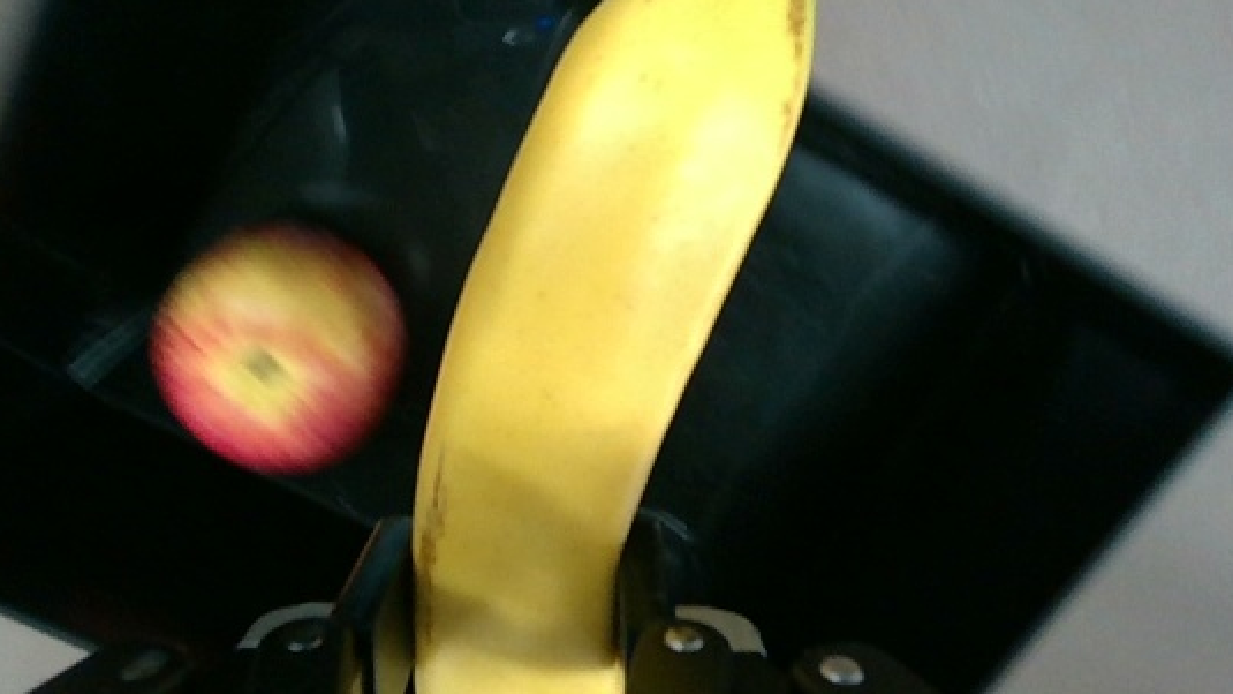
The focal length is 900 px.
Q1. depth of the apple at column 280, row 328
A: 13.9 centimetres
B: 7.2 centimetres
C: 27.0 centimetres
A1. C: 27.0 centimetres

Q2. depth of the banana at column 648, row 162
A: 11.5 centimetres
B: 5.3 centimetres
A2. A: 11.5 centimetres

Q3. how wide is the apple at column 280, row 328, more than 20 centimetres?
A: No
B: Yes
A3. A: No

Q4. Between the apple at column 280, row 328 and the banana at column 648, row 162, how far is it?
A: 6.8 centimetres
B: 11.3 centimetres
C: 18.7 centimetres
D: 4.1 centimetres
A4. C: 18.7 centimetres

